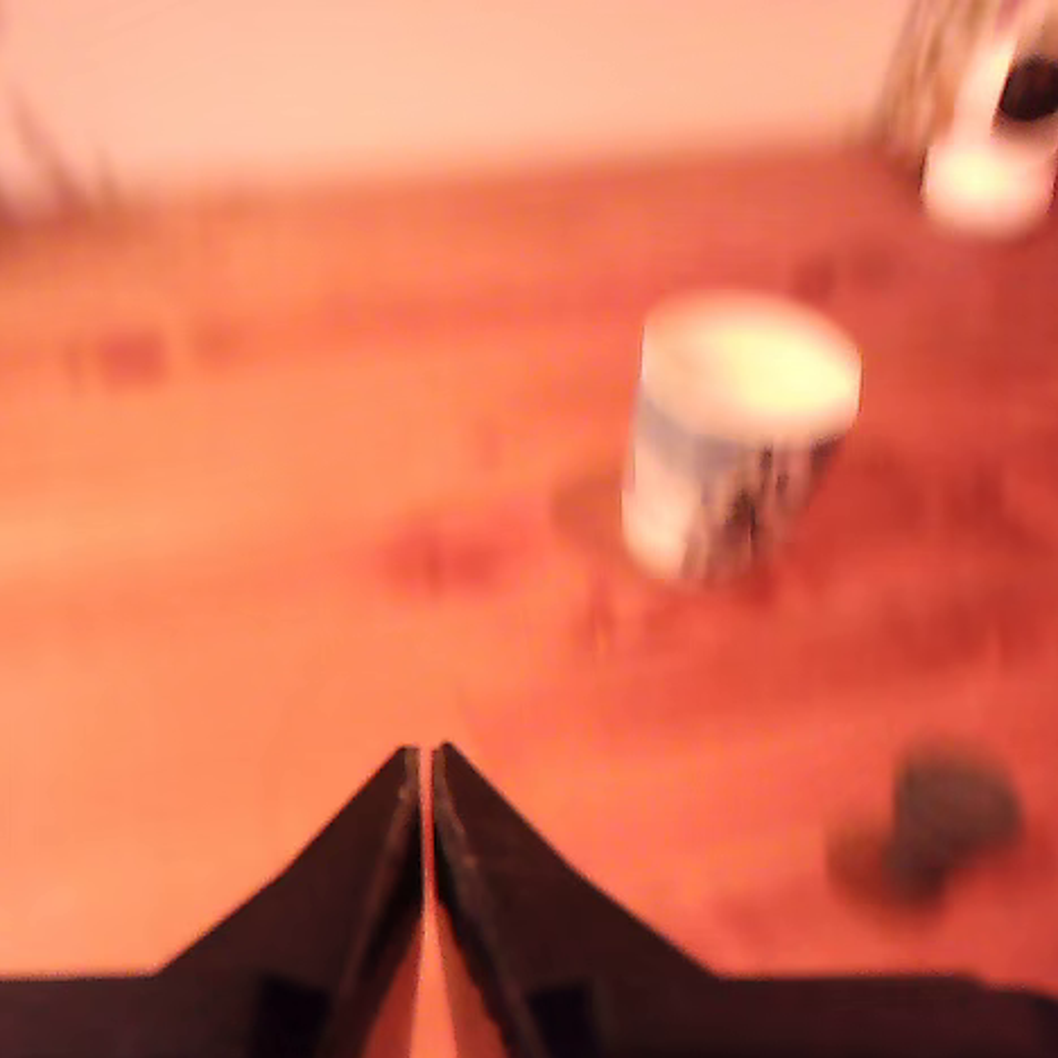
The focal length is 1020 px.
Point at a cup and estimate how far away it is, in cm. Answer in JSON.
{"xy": [749, 383], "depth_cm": 44.4}
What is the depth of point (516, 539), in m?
0.453
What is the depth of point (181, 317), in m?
0.588
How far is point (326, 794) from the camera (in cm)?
35.0
